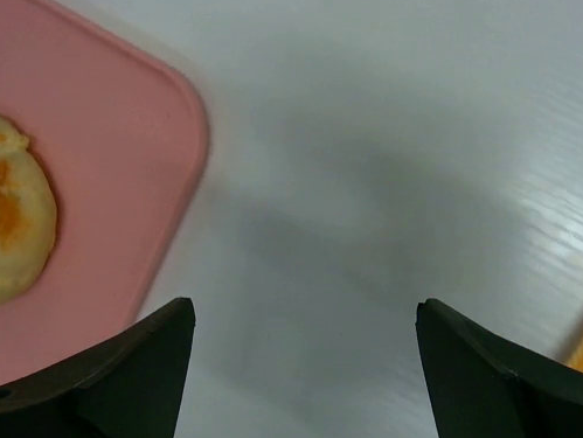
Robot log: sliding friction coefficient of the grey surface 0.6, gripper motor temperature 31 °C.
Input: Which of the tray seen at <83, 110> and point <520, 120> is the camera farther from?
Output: tray seen at <83, 110>
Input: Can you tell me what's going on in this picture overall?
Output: Two dark gripper fingers reach in from the bottom of the view over a smooth, pale grey surface. On the left is part of a flat item with a rounded corner, carrying something that looks like a piece of baked bread or pastry. A small bit of something yellow-orange peeks in at the right edge.
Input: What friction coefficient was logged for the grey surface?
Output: 0.6
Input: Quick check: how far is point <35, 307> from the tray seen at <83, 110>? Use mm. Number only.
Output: 108
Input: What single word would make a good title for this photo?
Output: Reaching
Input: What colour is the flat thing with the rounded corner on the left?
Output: Pink
